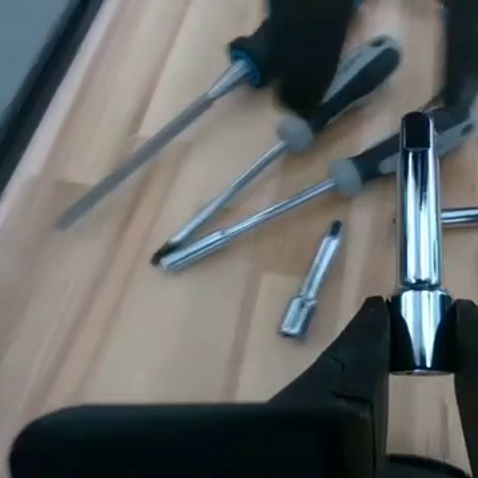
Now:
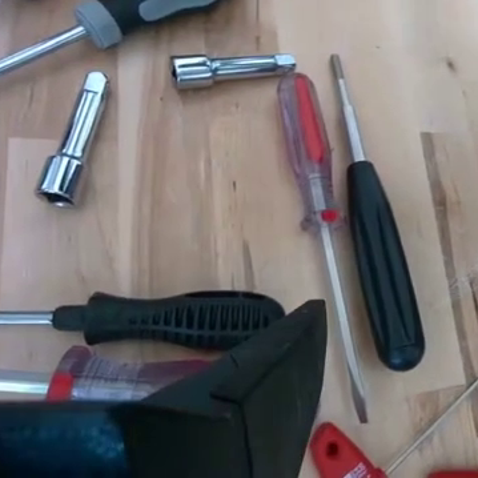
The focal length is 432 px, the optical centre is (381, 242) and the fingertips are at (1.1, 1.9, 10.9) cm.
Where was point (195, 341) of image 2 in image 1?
out of view
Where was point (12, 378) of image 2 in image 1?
out of view
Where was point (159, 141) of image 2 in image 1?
[377, 285]
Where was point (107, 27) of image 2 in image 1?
[351, 179]
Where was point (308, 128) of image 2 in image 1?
out of view
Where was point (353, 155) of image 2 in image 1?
out of view
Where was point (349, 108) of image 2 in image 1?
out of view
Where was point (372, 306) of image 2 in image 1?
out of view
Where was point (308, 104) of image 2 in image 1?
out of view
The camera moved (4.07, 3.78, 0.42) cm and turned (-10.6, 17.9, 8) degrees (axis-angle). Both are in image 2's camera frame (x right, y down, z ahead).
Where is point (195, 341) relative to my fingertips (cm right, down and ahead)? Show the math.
In image 1: out of view, so can't triangulate
Depth by eye: about 18.7 cm
Right of the camera = (x - centre x) * depth / focal length = (195 - 381) * 18.7 / 432 = -8.1 cm
Down from the camera = (y - centre y) * depth / focal length = (341 - 242) * 18.7 / 432 = 4.3 cm
From the fingertips = (right, down, depth) - fingertips = (-8.1, 4.3, 18.7) - (1.1, 1.9, 10.9) = (-9.2, 2.4, 7.8) cm
Between the fingers? no
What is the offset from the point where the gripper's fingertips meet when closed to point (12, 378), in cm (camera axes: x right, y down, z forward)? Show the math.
In image 1: out of view, so can't triangulate
Depth by eye: about 17.2 cm
Right of the camera: about -14.9 cm
Down from the camera: about 5.5 cm
From the fingertips = (right, down, depth) - fingertips = (-14.9, 5.5, 17.2) - (1.1, 1.9, 10.9) = (-16.0, 3.6, 6.3) cm
Between the fingers? no
